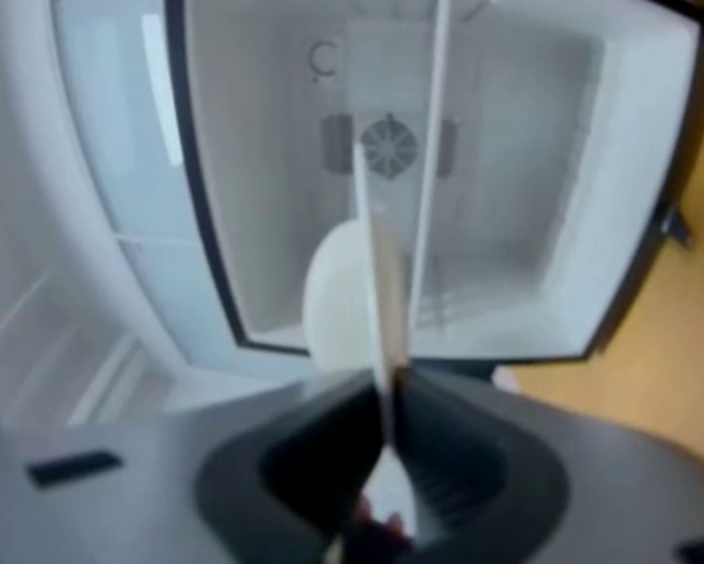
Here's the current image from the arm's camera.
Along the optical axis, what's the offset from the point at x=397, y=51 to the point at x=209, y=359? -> 1.582 meters
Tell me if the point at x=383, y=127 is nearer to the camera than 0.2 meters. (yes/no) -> no
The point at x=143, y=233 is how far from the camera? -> 1.240 meters
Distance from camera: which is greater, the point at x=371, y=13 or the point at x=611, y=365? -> the point at x=611, y=365
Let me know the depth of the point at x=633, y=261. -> 0.226 meters
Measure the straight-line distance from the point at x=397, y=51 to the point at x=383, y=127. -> 0.102 meters
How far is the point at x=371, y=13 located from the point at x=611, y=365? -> 0.512 meters
